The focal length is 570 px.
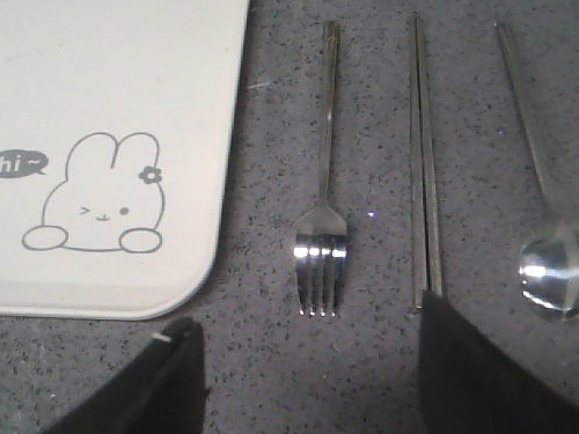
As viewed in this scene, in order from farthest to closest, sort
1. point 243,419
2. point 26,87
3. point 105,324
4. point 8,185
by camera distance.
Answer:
point 26,87 → point 8,185 → point 105,324 → point 243,419

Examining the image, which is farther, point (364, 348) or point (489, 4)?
point (489, 4)

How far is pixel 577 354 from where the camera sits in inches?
9.74

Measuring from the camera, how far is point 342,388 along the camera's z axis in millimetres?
246

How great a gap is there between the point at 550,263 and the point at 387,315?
0.267ft

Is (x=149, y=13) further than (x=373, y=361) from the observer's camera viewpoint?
Yes

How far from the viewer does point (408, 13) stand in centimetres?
34.8

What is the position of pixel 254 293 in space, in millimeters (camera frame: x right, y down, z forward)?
(-16, 36, 267)

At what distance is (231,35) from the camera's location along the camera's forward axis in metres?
0.341

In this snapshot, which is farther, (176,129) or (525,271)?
(176,129)

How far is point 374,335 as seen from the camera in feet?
0.839

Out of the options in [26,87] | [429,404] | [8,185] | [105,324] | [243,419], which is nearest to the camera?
[429,404]

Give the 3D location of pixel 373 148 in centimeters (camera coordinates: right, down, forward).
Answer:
(4.5, -3.6, 30.2)

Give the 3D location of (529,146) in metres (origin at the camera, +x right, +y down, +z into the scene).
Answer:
(0.126, -0.037, 0.297)

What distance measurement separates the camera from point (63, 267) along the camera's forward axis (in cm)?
27.5

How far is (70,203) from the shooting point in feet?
0.958

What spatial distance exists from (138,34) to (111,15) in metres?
0.025

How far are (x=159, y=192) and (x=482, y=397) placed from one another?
23.3cm

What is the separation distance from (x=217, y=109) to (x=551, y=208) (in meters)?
0.182

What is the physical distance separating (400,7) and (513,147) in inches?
4.64

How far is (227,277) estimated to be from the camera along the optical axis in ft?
0.889

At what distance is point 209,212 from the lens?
28.3cm

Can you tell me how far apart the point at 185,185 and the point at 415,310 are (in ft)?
0.424
